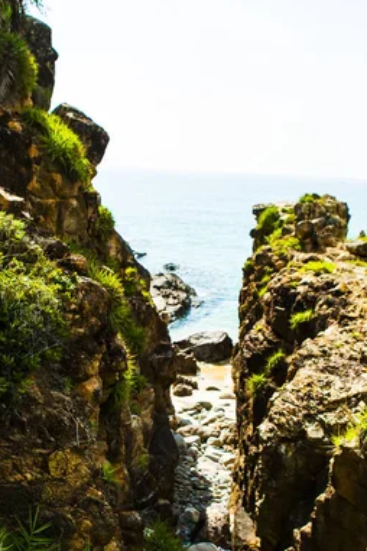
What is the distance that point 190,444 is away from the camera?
1516 cm

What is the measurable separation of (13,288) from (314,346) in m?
4.86

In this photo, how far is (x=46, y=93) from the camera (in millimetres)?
10981

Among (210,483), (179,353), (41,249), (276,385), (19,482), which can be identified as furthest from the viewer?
(179,353)

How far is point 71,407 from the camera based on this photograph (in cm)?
512

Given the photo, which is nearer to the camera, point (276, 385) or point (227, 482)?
point (276, 385)

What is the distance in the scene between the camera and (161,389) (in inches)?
501

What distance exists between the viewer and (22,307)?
16.1 feet

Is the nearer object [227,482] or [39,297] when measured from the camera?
[39,297]

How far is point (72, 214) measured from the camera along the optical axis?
8962mm

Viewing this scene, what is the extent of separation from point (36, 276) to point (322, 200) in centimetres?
973

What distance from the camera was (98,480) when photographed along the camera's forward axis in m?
5.20

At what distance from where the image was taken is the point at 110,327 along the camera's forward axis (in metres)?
6.45

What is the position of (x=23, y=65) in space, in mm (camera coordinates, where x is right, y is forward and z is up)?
(-3035, 9022, 3945)

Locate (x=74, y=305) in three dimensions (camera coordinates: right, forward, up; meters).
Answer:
(-1.35, 5.68, -0.38)

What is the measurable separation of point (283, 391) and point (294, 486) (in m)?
1.43

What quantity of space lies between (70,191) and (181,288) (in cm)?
3056

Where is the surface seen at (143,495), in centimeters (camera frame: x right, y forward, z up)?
(-81, 910, -448)

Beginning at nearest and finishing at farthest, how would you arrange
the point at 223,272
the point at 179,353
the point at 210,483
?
the point at 210,483
the point at 179,353
the point at 223,272

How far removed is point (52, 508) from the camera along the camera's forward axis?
4.53 m

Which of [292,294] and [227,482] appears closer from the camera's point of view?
[292,294]

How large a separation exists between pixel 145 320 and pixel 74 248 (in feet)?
13.1

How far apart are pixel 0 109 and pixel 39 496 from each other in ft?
21.8
